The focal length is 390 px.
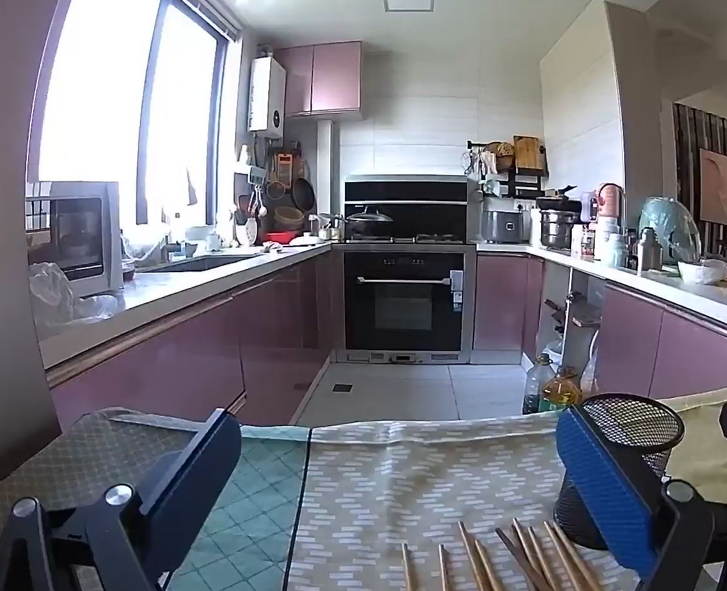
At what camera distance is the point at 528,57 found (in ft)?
8.037

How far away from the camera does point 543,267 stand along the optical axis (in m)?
2.085

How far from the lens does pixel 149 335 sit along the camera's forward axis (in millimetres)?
697

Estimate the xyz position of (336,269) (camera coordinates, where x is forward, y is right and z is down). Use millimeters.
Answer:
(2451, -166, -163)

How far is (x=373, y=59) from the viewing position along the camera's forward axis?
105.29 inches

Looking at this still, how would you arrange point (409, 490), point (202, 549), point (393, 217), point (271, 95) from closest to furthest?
point (202, 549) < point (409, 490) < point (271, 95) < point (393, 217)

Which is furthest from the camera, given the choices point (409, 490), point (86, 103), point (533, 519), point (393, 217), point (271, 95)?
point (393, 217)

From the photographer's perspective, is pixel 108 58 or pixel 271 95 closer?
pixel 108 58

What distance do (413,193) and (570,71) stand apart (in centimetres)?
141.7

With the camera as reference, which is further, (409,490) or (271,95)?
(271,95)

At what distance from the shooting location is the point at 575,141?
2071mm

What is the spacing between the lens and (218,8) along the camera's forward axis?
5.635 feet

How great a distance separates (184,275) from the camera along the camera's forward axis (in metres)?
1.073

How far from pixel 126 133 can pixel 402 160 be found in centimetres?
196.9

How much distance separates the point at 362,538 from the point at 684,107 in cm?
406.0

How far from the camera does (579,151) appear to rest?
203.2 cm

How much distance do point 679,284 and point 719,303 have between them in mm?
264

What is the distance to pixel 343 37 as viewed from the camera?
2371mm

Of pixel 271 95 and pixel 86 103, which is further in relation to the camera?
pixel 271 95

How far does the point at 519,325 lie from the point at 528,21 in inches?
79.59

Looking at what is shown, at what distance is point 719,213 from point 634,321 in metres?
2.903

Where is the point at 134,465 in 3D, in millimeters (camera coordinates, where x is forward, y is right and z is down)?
(313, -229, 164)

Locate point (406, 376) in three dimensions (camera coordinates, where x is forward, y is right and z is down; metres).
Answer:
(2.343, 0.258, 0.491)
